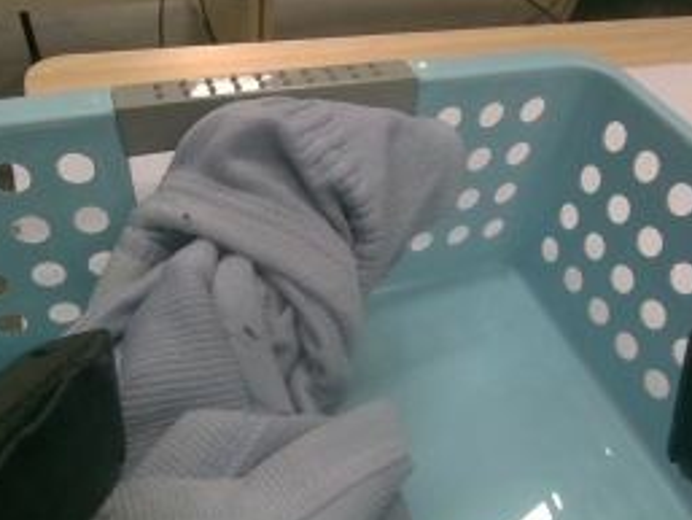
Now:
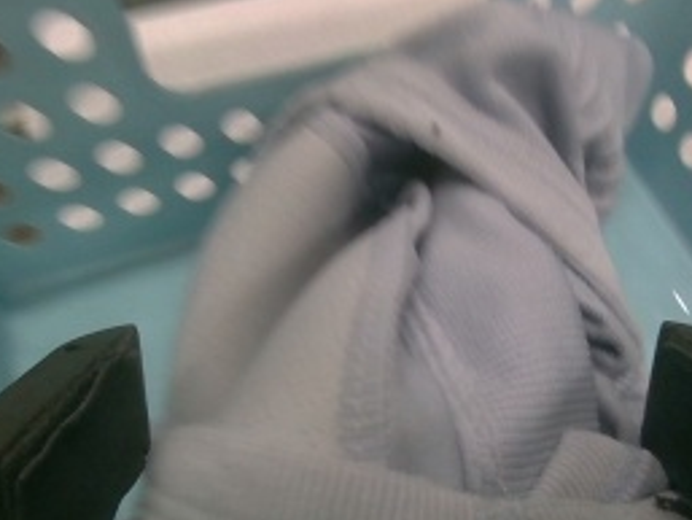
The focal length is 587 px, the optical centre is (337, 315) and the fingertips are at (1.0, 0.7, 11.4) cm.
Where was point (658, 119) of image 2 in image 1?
[567, 221]
